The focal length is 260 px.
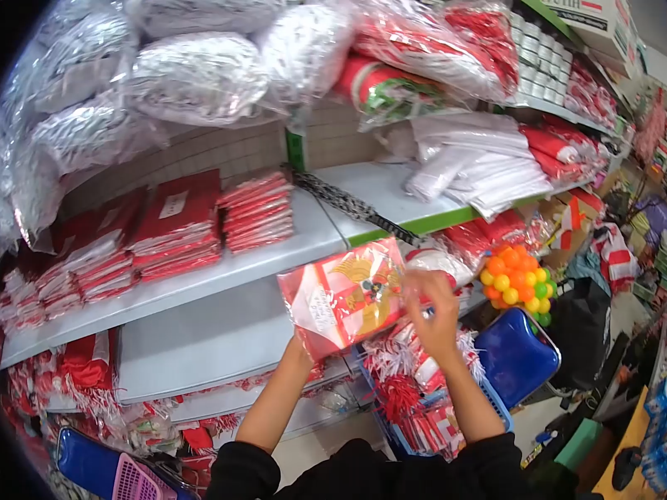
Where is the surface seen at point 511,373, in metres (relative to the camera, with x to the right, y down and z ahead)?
(0.823, 0.596, 0.892)

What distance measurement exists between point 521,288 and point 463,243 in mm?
274

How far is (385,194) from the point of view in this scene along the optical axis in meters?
0.631

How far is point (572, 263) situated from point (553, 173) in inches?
62.72

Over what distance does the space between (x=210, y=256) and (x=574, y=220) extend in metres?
1.576

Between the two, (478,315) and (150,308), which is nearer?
(150,308)

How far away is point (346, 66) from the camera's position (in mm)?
238

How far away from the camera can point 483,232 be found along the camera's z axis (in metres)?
0.822

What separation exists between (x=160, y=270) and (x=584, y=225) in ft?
5.844

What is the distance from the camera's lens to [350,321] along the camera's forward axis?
1.258 feet

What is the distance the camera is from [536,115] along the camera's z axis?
78.6 cm

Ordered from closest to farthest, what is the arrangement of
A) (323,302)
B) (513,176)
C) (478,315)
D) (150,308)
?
1. (323,302)
2. (150,308)
3. (513,176)
4. (478,315)

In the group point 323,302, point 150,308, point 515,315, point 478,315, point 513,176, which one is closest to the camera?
point 323,302

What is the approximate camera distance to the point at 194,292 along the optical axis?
0.452 metres

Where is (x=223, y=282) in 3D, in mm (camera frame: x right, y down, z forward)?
(-213, 61, 461)

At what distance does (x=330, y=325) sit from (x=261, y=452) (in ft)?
0.818

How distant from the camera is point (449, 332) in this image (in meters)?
0.302

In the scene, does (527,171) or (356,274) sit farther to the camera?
(527,171)

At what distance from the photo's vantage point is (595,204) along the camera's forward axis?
1175 millimetres

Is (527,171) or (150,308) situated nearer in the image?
(150,308)

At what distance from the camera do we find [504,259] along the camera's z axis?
72.4 centimetres

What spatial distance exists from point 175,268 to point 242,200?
0.189 m

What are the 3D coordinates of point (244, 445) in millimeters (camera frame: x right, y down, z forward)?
(-154, 309, 303)
